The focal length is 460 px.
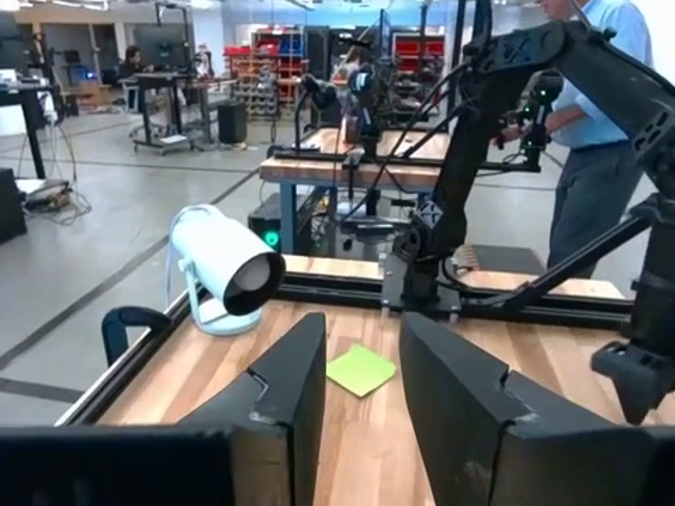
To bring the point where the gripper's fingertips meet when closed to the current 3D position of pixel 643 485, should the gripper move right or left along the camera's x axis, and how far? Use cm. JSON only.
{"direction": "right", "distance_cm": 1.7}

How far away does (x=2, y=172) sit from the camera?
3102 mm

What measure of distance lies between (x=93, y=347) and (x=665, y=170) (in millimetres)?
2296

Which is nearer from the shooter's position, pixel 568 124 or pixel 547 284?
pixel 547 284

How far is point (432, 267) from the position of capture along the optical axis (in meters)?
0.731

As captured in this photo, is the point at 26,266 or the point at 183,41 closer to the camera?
the point at 26,266

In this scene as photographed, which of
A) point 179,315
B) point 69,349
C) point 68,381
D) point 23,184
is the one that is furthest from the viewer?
point 23,184

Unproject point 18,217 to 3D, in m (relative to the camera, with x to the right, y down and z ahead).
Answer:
(-2.346, -0.264, 3.281)

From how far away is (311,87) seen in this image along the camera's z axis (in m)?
1.923

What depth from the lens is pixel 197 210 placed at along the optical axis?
680 mm

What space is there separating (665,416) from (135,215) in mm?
3880

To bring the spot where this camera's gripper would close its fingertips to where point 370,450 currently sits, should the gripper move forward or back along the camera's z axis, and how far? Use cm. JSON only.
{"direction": "forward", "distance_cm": 37.4}

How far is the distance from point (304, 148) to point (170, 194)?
274.6 cm

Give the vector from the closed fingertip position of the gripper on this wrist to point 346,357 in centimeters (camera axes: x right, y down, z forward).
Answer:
(0.4, 12.5, 52.0)

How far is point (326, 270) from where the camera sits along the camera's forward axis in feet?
2.821

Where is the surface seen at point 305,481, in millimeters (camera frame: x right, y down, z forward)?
(-5, 37, 72)

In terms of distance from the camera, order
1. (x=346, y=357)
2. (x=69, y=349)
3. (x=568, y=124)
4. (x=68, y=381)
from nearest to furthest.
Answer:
(x=346, y=357)
(x=568, y=124)
(x=68, y=381)
(x=69, y=349)

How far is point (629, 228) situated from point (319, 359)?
69.7 cm

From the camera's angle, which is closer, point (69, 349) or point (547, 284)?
point (547, 284)

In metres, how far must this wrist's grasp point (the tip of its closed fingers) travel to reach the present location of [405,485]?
0.398

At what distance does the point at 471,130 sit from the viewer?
62.9 cm

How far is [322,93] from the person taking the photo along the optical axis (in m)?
1.933

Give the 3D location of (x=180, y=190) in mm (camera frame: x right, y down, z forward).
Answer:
(-1534, -611, 4424)

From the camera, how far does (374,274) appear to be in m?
0.841

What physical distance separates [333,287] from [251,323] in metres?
0.171

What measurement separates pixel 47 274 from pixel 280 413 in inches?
128.28

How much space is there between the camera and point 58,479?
3.5cm
